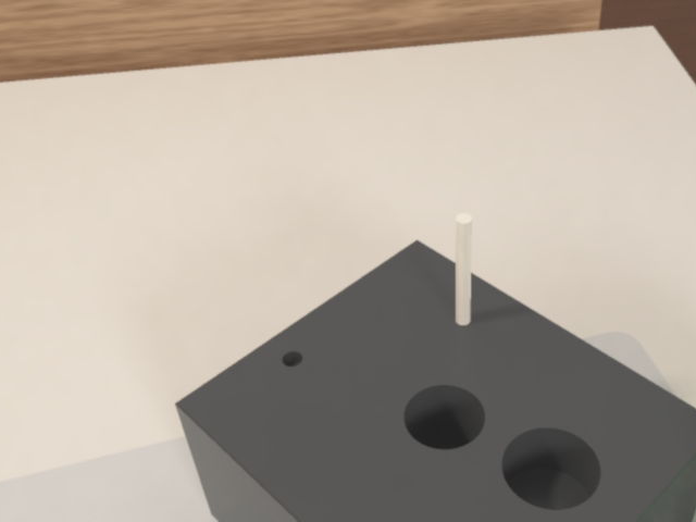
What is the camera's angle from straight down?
49 degrees.
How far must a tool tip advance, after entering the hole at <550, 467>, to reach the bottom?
2.1 centimetres.
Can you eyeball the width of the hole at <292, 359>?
0.7 centimetres.
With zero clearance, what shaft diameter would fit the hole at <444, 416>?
2.5 centimetres.
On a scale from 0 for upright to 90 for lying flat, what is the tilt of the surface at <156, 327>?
90 degrees.
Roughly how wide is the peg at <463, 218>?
0.5 centimetres.
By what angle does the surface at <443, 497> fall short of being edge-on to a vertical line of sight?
90 degrees.
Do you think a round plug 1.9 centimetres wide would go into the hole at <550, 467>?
Yep.
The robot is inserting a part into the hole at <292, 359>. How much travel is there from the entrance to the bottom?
0.5 centimetres.
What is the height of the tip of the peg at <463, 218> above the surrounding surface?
4.5 centimetres.
